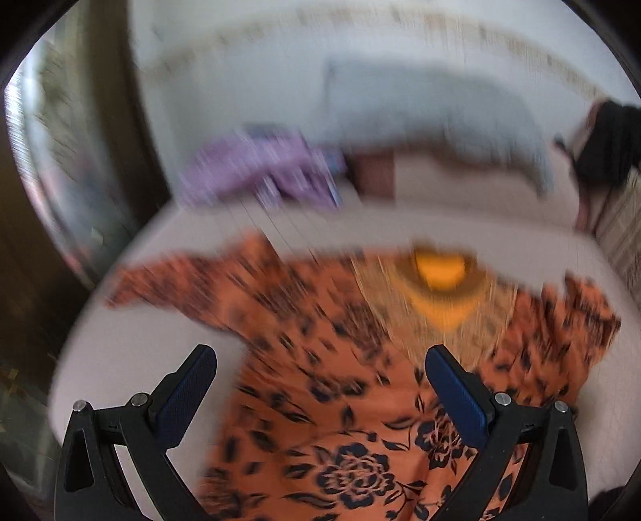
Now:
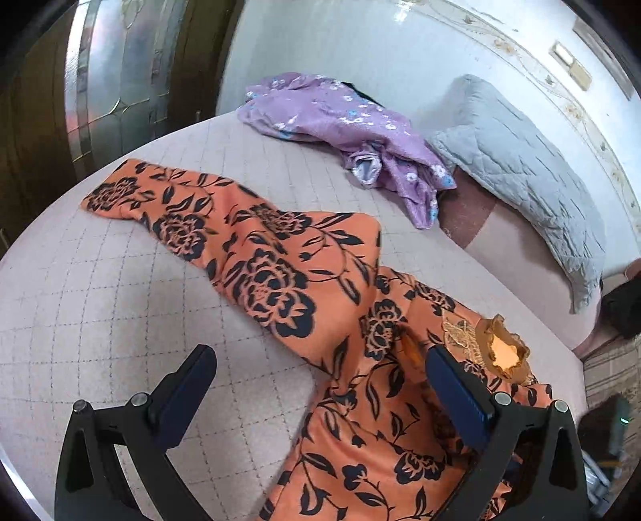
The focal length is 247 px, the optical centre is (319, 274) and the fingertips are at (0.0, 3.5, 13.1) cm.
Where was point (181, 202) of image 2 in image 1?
[162, 282]
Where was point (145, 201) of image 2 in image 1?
[140, 289]
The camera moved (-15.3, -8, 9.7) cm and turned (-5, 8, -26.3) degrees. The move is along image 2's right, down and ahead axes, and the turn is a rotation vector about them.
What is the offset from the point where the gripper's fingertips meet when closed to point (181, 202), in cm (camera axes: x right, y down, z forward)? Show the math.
Match in image 1: (162, 282)
Lens distortion: too large to triangulate
Estimated depth ≈ 24.2 cm
Right of the camera ≈ -15.8 cm
Down from the camera ≈ -8.3 cm
From the fingertips = (right, down, depth) - fingertips = (-15.8, -8.3, 24.2) - (0.0, 3.5, 13.1) = (-15.8, -11.8, 11.1) cm
Between the fingers? no
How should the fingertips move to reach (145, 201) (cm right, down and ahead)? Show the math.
Match in image 1: (140, 289)
Lens distortion: too large to triangulate
Estimated depth ≈ 21.5 cm
Right of the camera ≈ -19.4 cm
Down from the camera ≈ -8.1 cm
From the fingertips = (right, down, depth) - fingertips = (-19.4, -8.1, 21.5) - (0.0, 3.5, 13.1) = (-19.4, -11.6, 8.4) cm
Between the fingers? no
